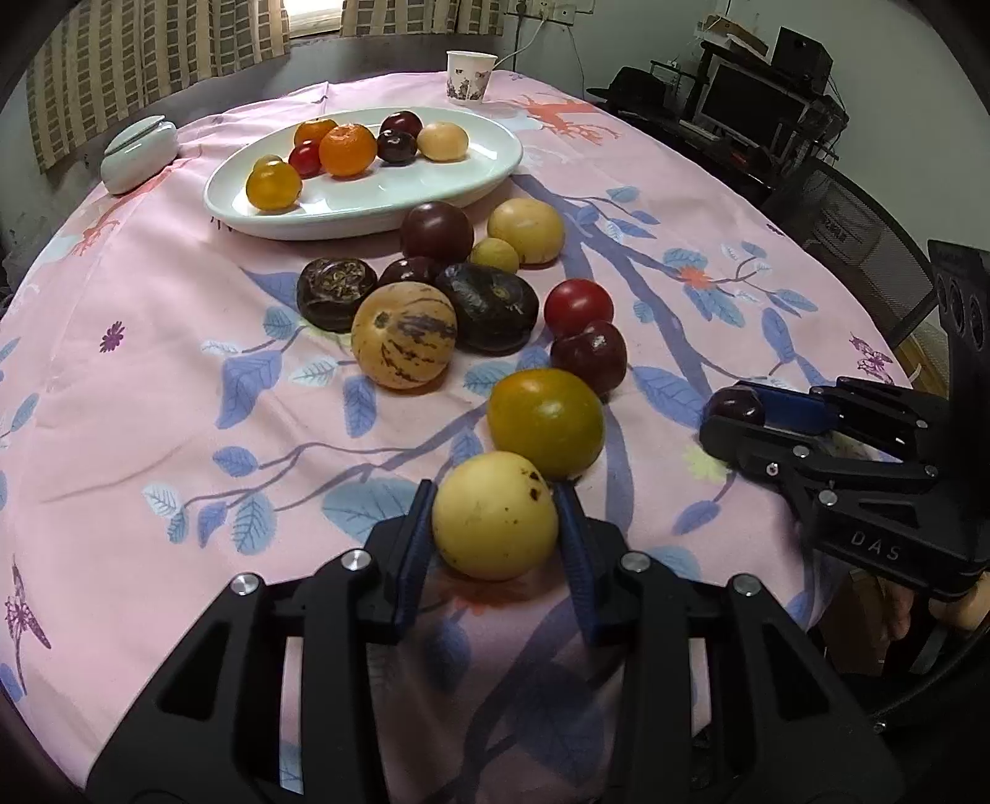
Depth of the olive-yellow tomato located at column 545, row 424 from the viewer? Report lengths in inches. 4.7 in, roughly.
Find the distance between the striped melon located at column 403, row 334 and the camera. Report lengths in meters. Its depth is about 0.128 m.
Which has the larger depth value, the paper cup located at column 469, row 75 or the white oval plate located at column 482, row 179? the paper cup
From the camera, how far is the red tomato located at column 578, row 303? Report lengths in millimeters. Somewhere near 162 mm.
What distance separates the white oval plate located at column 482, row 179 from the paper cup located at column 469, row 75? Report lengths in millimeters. I'd say 360 mm.
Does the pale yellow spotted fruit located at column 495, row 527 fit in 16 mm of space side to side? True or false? False.
